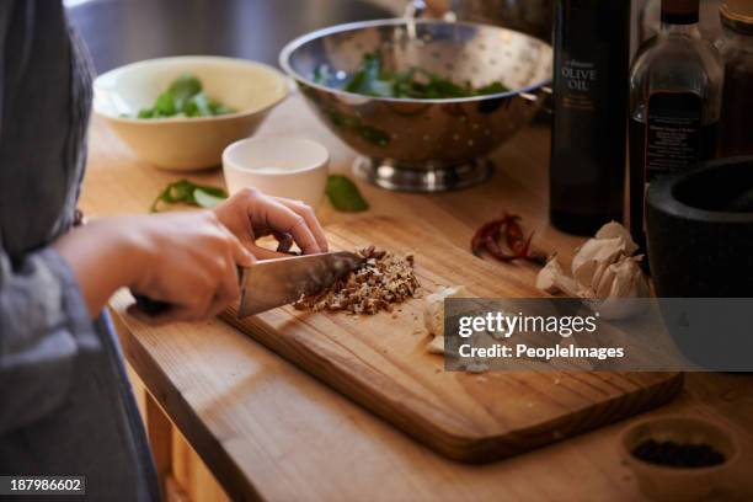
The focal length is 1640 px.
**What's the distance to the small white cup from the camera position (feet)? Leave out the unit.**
5.2

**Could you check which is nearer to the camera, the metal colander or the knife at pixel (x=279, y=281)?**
knife

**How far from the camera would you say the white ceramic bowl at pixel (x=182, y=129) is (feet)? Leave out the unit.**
5.3

